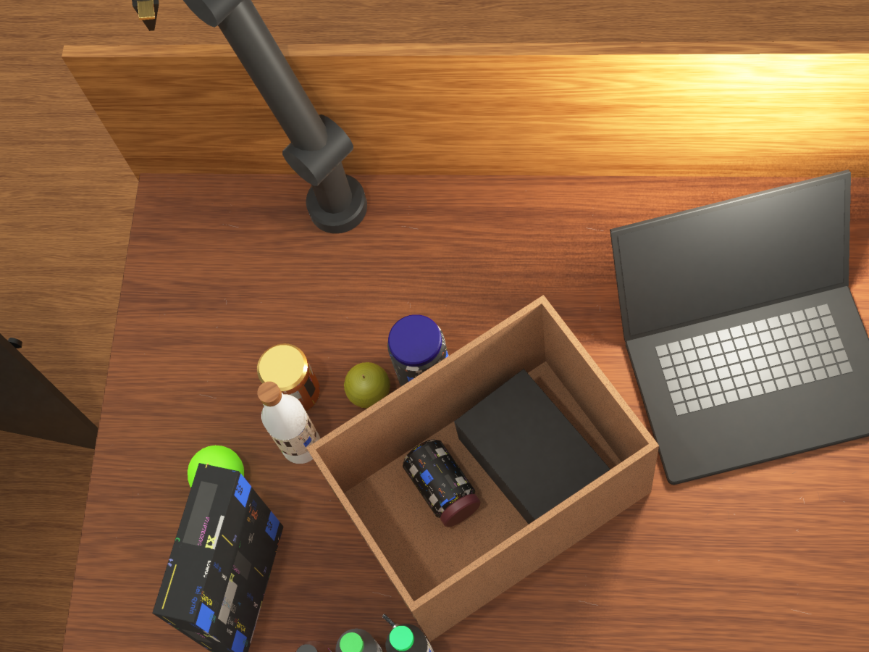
[request] Need depth of the jar at (441, 482) from the camera. Report lengths in m. A rough figure will do. Tell me briefly.
[reply] Relative to the camera, the jar at (441, 482) sits at a depth of 1.9 m.
[request] Is the separation between the spot at (384, 546) and the camera under 1.2 m? Yes or no?
[reply] No.
[request] What is the distance between the camera and the bottle at (407, 640)? Report lengths in m. A rough figure will do. Tell me briefly.
[reply] Measured from the camera, the bottle at (407, 640) is 1.7 m away.
[request] What distance is the box at (529, 447) from the camera at? Report lengths in m. A rough figure will do. Tell me briefly.
[reply] The box at (529, 447) lies at roughly 1.9 m from the camera.
[request] Using depth, how far is the spot at (634, 514) from the bottle at (407, 640)? Report lengths in m. A rough figure will do. Tell me briefly.
[reply] Measured point to point, the spot at (634, 514) and the bottle at (407, 640) are 0.4 m apart.
